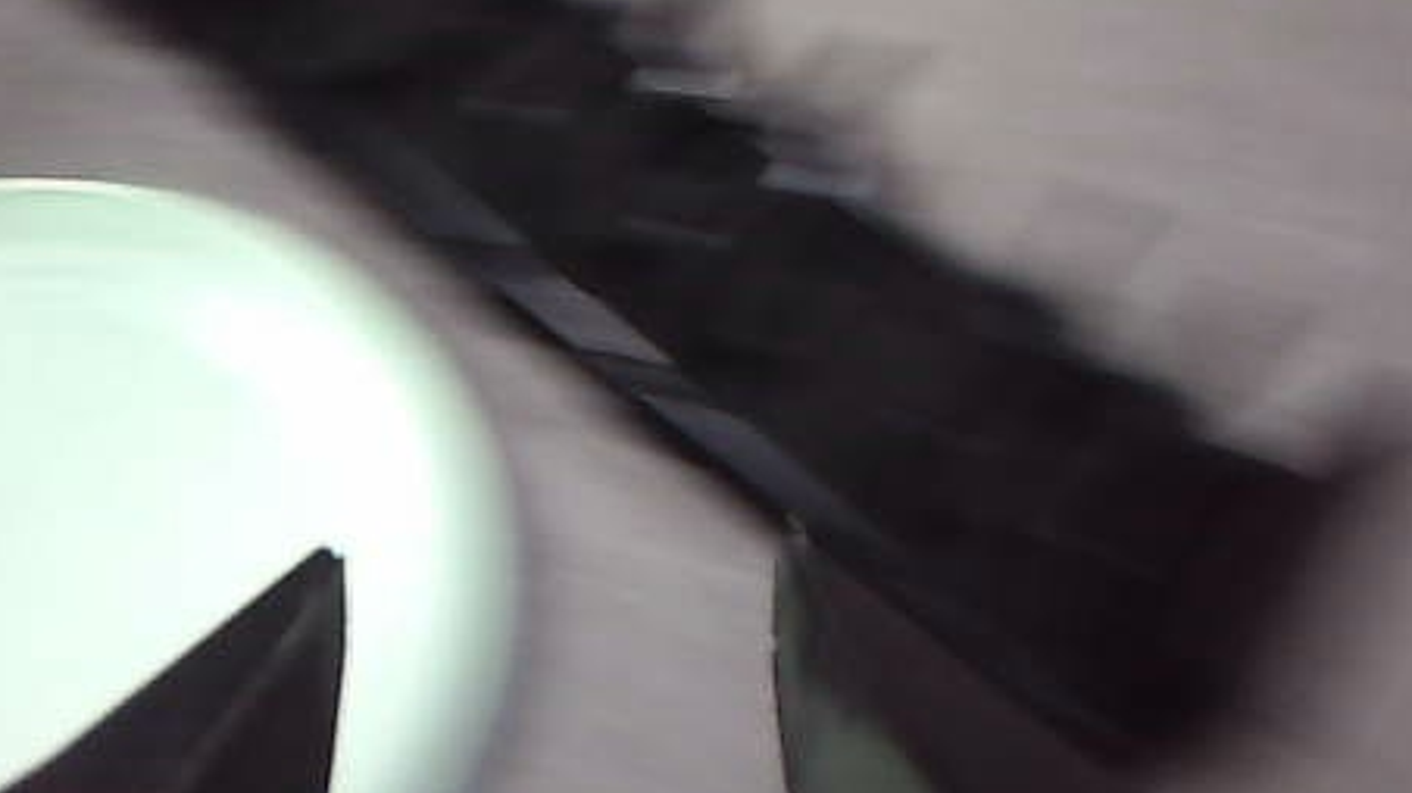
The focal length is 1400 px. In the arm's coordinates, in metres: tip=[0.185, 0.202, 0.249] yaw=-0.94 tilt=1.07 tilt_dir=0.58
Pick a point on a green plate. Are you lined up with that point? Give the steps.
Green plate: at (1, 510)
Where the gripper would land if it went straight down: below the image
Gap right in the image ≈ -0.114 m
Gap up in the image ≈ 0.117 m
Image right, in the arm's axes = (cos(yaw), sin(yaw)) = (cos(-0.94), sin(-0.94)) = (0.590, -0.808)
Image up, in the arm's axes = (-sin(yaw), cos(yaw)) = (0.808, 0.590)
Move = gap right × image right + gap up × image up = -0.114 × (0.590, -0.808) + 0.117 × (0.808, 0.590) = (0.027, 0.161) m
New position = tip + move = (0.185, 0.202) + (0.027, 0.161) = (0.212, 0.363) m
Distance to move = √(0.027² + 0.161²) = 0.163 m
Lined up (within 0.02 m)? 0.163 ≥ 0.02, so no
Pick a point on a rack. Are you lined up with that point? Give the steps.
Rack: at (720, 260)
Where the gripper would land if it went straight down: below the image
Gap right in the image ≈ 0.069 m
Gap up in the image ≈ 0.207 m
Image right, in the arm's axes = (cos(yaw), sin(yaw)) = (cos(-0.94), sin(-0.94)) = (0.590, -0.808)
Image up, in the arm's axes = (-sin(yaw), cos(yaw)) = (0.808, 0.590)
Move = gap right × image right + gap up × image up = 0.069 × (0.590, -0.808) + 0.207 × (0.808, 0.590) = (0.208, 0.066) m
New position = tip + move = (0.185, 0.202) + (0.208, 0.066) = (0.393, 0.268) m
Distance to move = √(0.208² + 0.066²) = 0.218 m
Lined up (within 0.02 m)? 0.218 ≥ 0.02, so no
